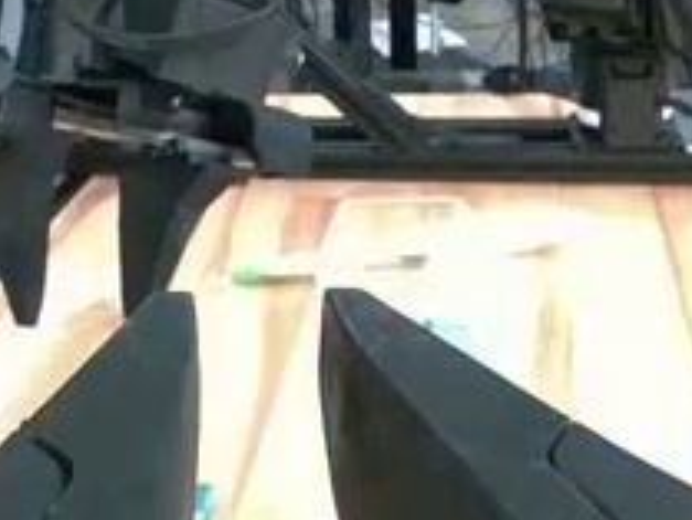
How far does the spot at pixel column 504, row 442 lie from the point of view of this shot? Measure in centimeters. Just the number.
7.9
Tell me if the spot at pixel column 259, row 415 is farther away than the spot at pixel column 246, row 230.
No
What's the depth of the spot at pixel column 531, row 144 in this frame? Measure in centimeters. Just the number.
73.5
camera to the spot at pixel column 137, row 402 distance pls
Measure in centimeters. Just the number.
8.0
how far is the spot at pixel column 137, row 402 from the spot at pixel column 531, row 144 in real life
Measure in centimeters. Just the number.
67.4
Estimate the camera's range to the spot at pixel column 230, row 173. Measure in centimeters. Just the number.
43.6
